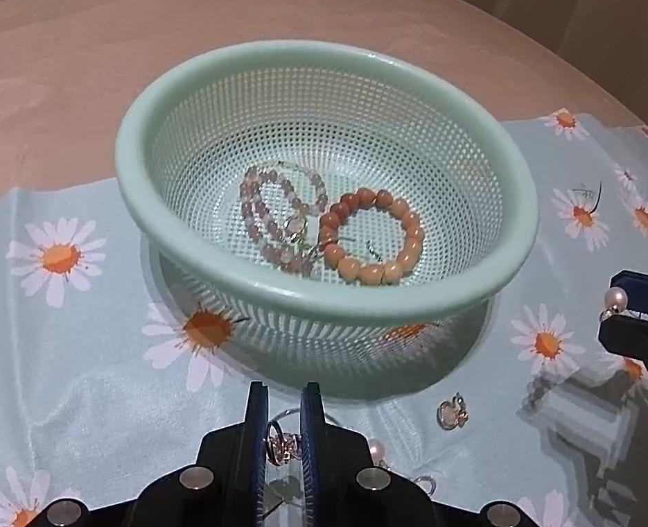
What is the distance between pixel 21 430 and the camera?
0.488 feet

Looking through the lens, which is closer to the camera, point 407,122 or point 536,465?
point 536,465

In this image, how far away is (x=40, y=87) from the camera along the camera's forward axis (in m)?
0.320

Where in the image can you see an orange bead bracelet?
(379, 245)

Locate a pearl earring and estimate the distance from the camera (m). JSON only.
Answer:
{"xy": [616, 298], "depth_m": 0.154}

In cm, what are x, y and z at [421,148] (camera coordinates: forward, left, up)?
(27.6, -6.6, 7.7)

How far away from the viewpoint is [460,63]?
1.503 ft

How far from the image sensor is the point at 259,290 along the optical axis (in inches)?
5.31

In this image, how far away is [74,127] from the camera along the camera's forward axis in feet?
0.930

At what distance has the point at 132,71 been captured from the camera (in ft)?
1.132

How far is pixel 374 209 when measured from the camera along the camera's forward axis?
273 millimetres

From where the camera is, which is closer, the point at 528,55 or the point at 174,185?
the point at 174,185

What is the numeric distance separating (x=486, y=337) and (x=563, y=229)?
0.430 feet

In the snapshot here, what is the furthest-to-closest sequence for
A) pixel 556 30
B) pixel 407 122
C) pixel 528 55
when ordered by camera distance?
pixel 556 30 → pixel 528 55 → pixel 407 122

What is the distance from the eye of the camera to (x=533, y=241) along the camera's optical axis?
172mm

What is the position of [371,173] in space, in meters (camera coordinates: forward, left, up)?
(0.295, -0.034, 0.063)

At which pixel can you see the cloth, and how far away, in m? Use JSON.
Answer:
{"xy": [5, 366], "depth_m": 0.163}

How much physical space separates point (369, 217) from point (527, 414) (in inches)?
5.94

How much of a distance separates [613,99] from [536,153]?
42.4 cm

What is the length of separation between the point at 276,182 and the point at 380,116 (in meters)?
0.085

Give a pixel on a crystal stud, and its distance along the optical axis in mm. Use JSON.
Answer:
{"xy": [452, 412], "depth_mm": 201}

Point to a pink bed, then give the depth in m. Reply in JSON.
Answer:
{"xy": [5, 68], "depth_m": 0.346}

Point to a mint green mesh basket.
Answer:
(466, 282)
